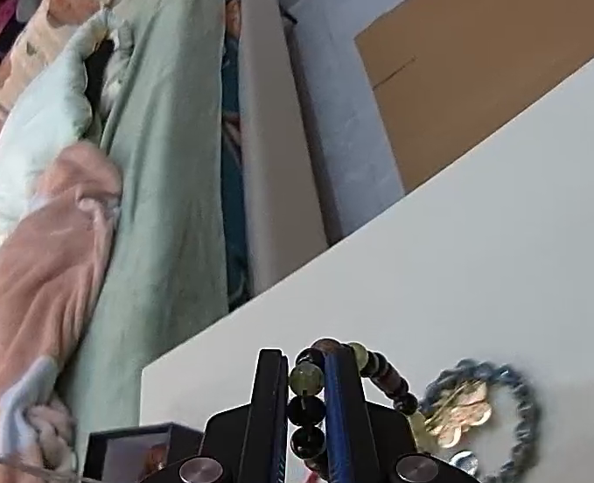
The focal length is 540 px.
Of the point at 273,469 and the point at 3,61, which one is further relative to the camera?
the point at 3,61

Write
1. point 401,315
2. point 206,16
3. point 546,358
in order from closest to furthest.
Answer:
point 546,358 → point 401,315 → point 206,16

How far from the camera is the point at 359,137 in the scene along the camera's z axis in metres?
1.137

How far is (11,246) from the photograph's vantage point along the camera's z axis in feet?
2.152

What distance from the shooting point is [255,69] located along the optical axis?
3.532ft

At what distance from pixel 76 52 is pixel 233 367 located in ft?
2.687

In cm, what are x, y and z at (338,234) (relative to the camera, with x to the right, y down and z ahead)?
(7.8, -1.4, 102.9)

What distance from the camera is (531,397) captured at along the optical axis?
0.216 m

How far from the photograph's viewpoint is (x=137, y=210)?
0.641m

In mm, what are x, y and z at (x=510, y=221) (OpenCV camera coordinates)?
(110, -10, 263)

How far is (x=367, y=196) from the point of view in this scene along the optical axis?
1036mm

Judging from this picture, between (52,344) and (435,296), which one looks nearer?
(435,296)

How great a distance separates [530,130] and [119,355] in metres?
0.420

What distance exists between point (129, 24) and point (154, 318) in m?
0.935

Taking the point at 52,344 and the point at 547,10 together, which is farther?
the point at 547,10

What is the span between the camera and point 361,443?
9.0 cm

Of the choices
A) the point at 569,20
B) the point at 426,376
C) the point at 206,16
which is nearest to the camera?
the point at 426,376

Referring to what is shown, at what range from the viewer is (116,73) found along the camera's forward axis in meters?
0.940

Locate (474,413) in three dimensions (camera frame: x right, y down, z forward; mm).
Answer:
(81, 79, 229)

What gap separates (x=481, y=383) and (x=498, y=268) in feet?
0.196

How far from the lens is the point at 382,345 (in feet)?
0.950

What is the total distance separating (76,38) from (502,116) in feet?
2.742

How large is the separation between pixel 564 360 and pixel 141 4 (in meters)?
1.312
